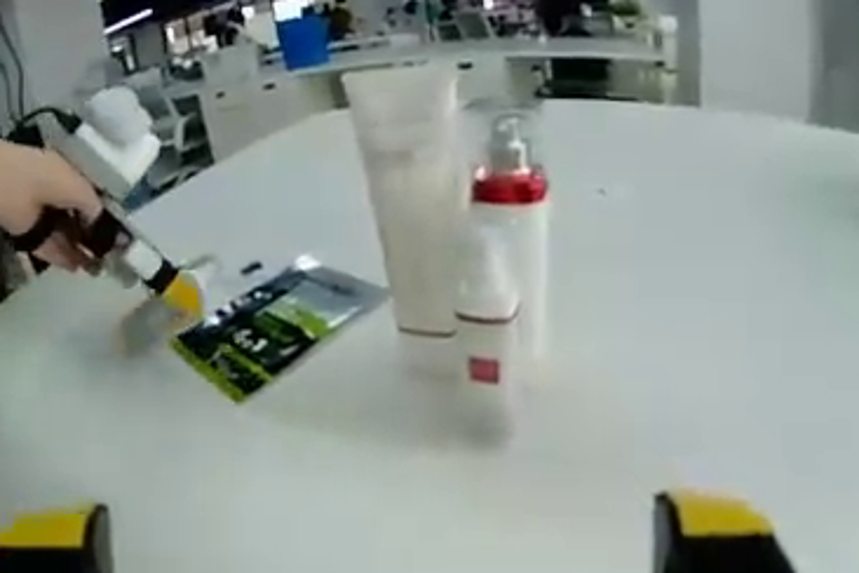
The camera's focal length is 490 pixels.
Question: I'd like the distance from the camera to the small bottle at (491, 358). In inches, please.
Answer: About 8.8 inches.

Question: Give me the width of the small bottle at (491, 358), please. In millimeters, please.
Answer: I'd estimate 28 millimeters.

